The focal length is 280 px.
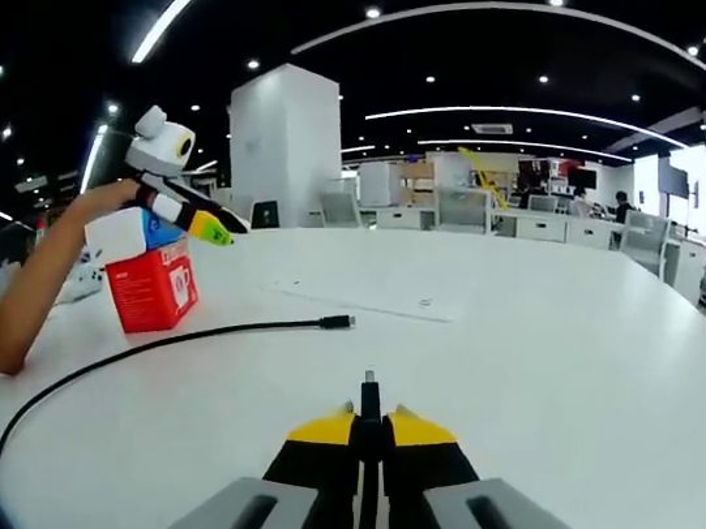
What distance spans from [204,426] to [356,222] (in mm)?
2403

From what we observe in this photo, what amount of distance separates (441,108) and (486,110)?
833mm

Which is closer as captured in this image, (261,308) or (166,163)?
(166,163)

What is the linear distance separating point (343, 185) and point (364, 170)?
28.9 centimetres

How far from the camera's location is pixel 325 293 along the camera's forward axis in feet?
1.18

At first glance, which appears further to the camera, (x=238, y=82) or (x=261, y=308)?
(x=238, y=82)

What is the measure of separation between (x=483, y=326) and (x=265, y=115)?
3201mm

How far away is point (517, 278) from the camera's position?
1.240ft

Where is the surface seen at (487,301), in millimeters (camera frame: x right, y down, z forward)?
(162, 44, 304)

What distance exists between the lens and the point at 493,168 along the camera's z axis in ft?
16.25

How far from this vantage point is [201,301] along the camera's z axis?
34.8 cm

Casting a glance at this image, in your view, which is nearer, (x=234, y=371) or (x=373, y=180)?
(x=234, y=371)

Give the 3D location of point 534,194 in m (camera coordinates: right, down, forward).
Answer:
(2.757, -1.115, 3.479)

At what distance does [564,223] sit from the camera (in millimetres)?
1623

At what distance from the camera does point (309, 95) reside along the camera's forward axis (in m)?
2.74

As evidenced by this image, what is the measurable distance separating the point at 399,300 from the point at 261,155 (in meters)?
3.00

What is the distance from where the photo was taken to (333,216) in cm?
261.2

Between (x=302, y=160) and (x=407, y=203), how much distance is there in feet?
4.02

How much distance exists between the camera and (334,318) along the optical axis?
0.865ft

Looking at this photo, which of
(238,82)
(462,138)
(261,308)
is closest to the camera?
(261,308)

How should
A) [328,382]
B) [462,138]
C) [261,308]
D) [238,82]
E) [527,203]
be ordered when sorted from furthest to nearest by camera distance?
[462,138] > [527,203] > [238,82] > [261,308] > [328,382]

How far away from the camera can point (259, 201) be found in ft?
9.75

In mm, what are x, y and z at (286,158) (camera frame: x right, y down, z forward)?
(-695, -1102, 2653)
